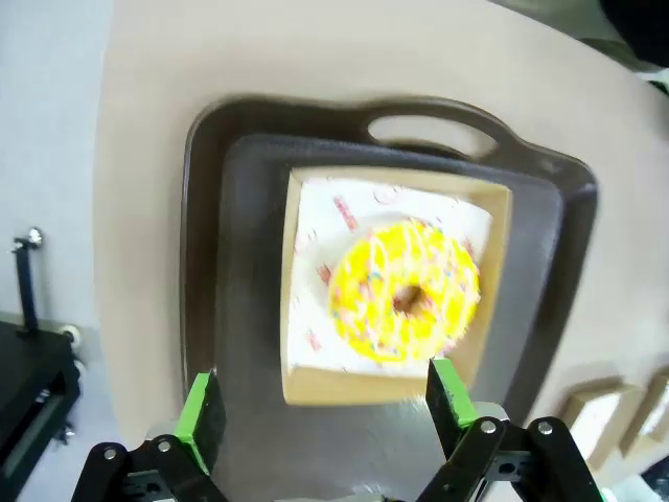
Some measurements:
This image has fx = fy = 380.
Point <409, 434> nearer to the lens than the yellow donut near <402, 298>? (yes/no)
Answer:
No
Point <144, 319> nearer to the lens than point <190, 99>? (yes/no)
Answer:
No
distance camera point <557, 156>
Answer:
8.8 inches
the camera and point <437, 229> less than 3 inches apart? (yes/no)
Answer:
No
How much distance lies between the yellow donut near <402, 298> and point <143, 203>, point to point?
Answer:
6.8 inches
